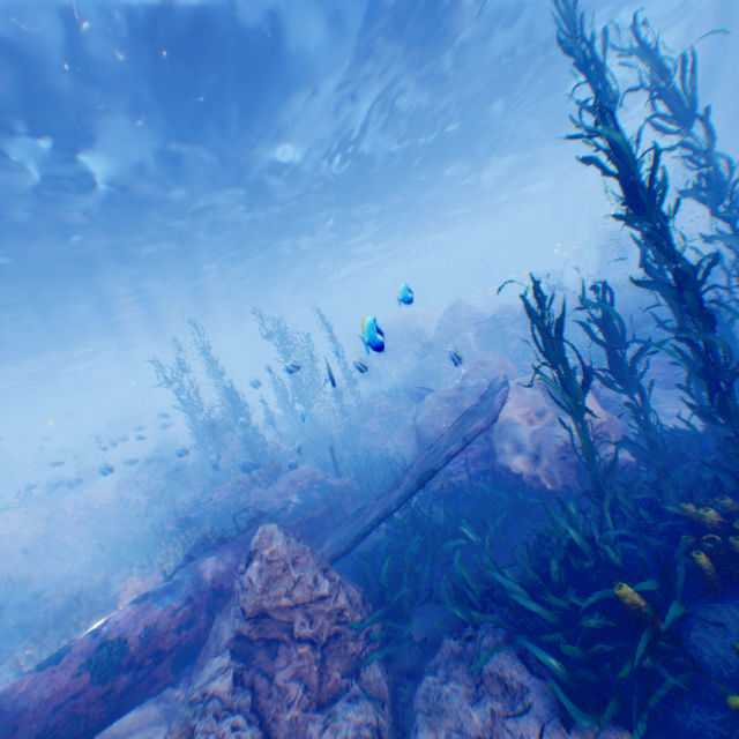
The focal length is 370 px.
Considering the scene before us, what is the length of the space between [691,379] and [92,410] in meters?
95.1

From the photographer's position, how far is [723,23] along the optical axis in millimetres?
16859

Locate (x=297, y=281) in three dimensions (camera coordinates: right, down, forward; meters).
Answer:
(-7.44, -9.11, 38.09)

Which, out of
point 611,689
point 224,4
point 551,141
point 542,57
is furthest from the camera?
point 551,141

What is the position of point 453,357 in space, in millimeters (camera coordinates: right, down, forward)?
(1706, -247, 7531)

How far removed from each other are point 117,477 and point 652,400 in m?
35.3

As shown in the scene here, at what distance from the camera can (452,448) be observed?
6.59 m

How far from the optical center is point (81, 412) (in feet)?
239

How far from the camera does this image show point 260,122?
12789 millimetres

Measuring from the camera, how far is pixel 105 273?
1905cm

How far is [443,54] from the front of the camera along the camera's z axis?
13211mm

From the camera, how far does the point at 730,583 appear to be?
397 centimetres

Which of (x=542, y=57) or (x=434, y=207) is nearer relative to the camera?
(x=542, y=57)

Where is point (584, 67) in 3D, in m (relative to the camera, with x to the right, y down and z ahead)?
(3.48, -4.87, 5.96)

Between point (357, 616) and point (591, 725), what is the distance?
315cm

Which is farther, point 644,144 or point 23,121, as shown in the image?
point 644,144

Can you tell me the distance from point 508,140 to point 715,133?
35.3ft

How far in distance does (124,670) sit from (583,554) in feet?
21.4

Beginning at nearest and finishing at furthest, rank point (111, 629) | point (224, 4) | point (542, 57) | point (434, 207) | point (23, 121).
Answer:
point (111, 629)
point (224, 4)
point (23, 121)
point (542, 57)
point (434, 207)

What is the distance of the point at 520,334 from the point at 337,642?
16.1m

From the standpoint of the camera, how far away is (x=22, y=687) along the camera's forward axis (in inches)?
177

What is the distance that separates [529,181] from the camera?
36.9 metres

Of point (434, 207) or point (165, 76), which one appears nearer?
point (165, 76)
